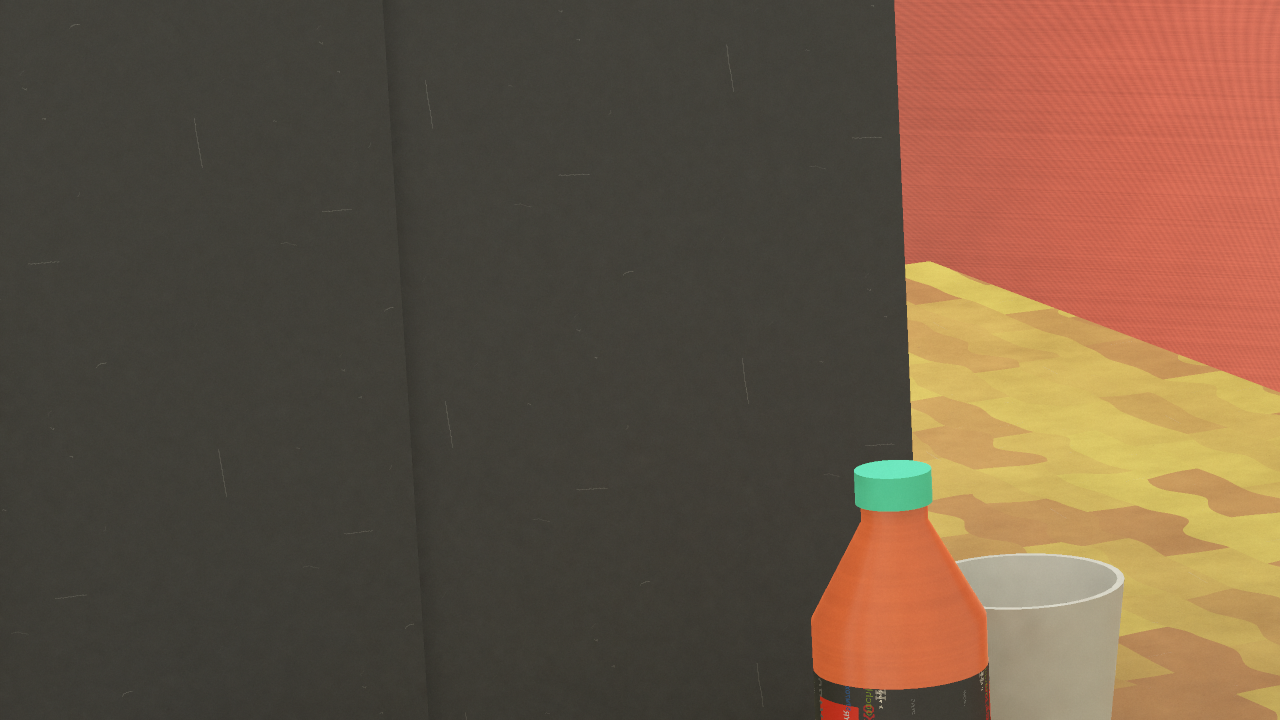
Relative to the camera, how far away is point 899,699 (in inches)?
72.10

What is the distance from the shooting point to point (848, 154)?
77.57 inches

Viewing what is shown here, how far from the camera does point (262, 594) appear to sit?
6.171 feet

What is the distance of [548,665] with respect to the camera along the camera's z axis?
1.959m

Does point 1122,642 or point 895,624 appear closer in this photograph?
point 895,624

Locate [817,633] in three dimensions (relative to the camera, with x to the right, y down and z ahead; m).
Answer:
(0.069, 0.106, 1.849)

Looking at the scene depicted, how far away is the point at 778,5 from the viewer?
194.6 centimetres

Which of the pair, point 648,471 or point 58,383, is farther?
point 648,471

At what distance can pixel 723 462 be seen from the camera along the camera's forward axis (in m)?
1.974

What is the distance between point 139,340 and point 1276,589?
74.9cm

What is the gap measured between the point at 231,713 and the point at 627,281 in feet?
0.785

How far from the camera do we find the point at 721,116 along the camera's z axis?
1.945 metres

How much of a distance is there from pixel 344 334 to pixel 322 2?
13.2 centimetres

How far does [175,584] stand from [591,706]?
0.671 feet

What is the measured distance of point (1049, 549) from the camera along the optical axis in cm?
246.4

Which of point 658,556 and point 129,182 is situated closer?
point 129,182

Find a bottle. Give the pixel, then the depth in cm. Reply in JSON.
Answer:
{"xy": [899, 613], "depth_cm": 182.9}

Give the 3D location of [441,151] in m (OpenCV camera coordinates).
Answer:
(-0.079, -0.083, 1.900)
